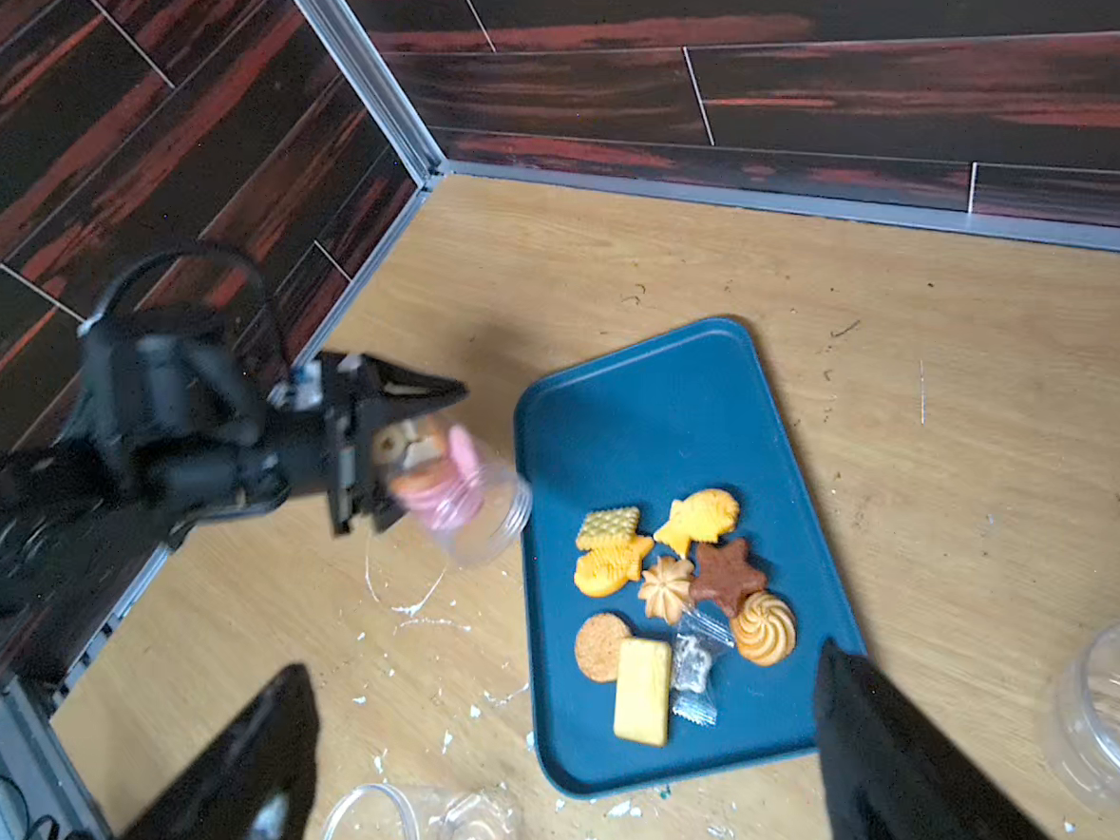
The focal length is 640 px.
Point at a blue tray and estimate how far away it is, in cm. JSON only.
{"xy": [652, 424], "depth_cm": 53.7}
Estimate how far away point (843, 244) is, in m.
0.565
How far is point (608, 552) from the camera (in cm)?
47.3
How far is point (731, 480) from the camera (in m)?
0.483
